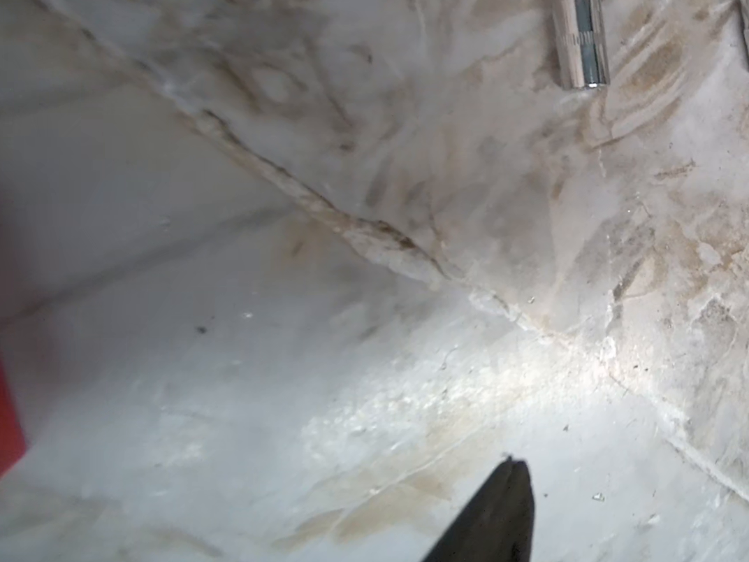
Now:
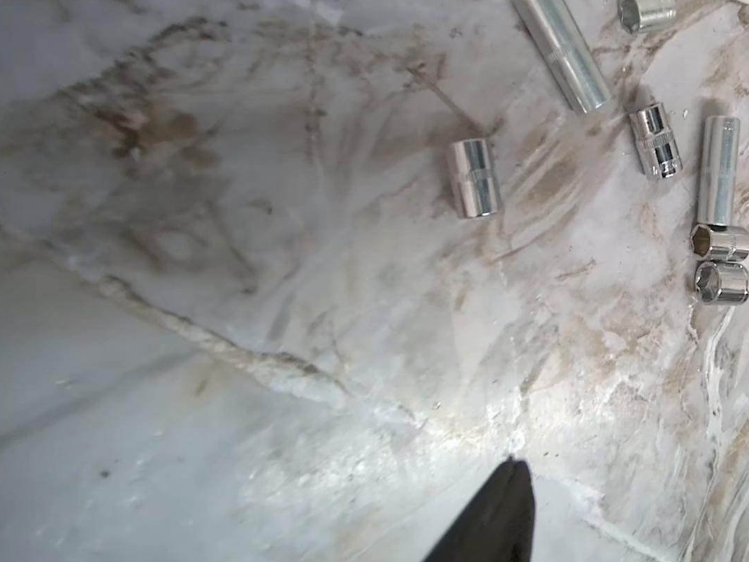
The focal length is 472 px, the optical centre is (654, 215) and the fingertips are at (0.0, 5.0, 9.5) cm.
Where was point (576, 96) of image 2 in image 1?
out of view
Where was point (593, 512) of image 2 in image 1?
[678, 434]
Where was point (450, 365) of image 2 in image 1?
[545, 258]
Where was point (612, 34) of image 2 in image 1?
out of view
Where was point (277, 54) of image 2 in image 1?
out of view
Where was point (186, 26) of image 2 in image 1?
out of view
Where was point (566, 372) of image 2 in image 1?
[659, 281]
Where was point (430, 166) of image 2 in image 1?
[533, 31]
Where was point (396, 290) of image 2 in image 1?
[495, 167]
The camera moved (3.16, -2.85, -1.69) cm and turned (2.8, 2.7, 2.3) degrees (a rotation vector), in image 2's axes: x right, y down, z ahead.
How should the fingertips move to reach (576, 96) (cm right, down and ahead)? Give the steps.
Same point in image 1: out of view, so can't triangulate
Depth: about 18.1 cm
Right of the camera: about -3.0 cm
Down from the camera: about -4.3 cm
From the fingertips = (right, down, depth) - fingertips = (-3.0, -4.3, 18.1) - (0.0, 5.0, 9.5) = (-3.0, -9.3, 8.6) cm
If I closed now, would that point be between the fingertips? no
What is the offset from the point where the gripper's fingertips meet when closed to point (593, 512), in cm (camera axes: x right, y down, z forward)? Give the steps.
Same point in image 1: (678, 434)
Lens distortion: small
Without the rotation = (678, 434) rotated by (-2.8, -2.7, -2.3) degrees = (665, 462)
Disparity in x = 665 - 593 = 72 px
Pixels from centre = 665 - 654 = 11 px
Depth = (focal length * move right - pixels from centre * move ahead) / disparity = (472 * 3.16 - 11 * (-1.69)) / 72 = (1491.52 - (-18.59)) / 72 = 1510.11 / 72 = 21.0 cm
Right of the camera: about -2.7 cm
Down from the camera: about 12.3 cm
From the fingertips = (right, down, depth) - fingertips = (-2.7, 12.3, 21.0) - (0.0, 5.0, 9.5) = (-2.7, 7.3, 11.5) cm
If I closed now, would that point be between the fingertips? no
